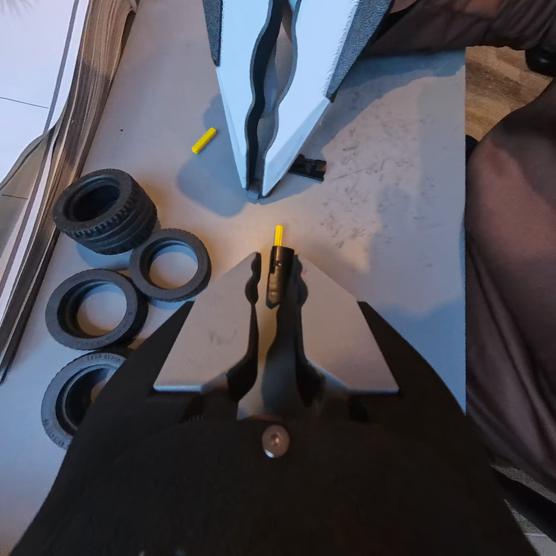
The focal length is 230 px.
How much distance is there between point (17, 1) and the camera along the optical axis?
12.9cm

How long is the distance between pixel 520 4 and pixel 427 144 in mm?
147

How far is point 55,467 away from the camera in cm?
11.5

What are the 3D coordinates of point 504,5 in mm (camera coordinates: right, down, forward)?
(197, -237, 203)

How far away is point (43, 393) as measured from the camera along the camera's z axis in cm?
12.1

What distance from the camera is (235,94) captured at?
0.424 feet

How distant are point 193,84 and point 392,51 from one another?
185 millimetres

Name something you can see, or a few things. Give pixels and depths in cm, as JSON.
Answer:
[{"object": "loose yellow axle", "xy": [204, 140], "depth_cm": 16.2}, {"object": "grey table", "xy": [391, 210], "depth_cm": 18.2}]

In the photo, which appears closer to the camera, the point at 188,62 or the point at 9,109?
the point at 9,109

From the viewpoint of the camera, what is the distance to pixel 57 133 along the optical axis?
0.127m

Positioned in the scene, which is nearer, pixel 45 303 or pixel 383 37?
pixel 45 303

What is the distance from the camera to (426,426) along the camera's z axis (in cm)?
5.6

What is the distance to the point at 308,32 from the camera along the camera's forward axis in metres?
0.108

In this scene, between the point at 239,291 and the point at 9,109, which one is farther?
the point at 9,109

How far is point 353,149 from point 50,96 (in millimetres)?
195

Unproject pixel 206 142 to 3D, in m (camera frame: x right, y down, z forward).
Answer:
(-0.050, -0.095, 0.164)

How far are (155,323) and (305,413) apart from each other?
10.5 cm

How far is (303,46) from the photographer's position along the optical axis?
11.1cm
